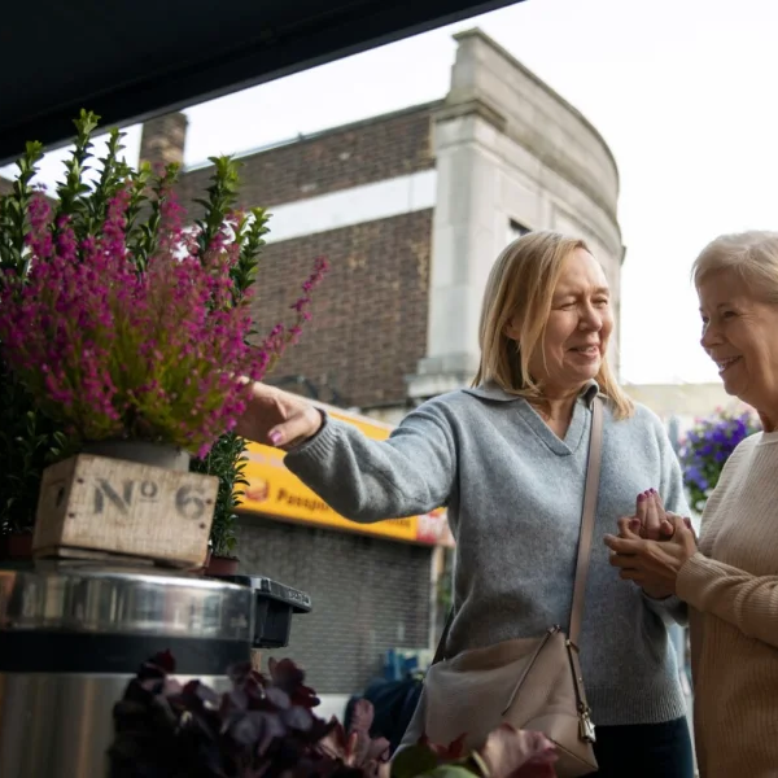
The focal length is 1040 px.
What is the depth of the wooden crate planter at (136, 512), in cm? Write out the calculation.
Endpoints: (37, 501), (210, 528)
Real size ≈ 21.9 cm
Size in the image = √((210 - 37)² + (528 - 501)²) = 175 px
Distance from the camera = focal length × real size / size in the image = 1040 × 21.9 / 175 = 130.1 cm
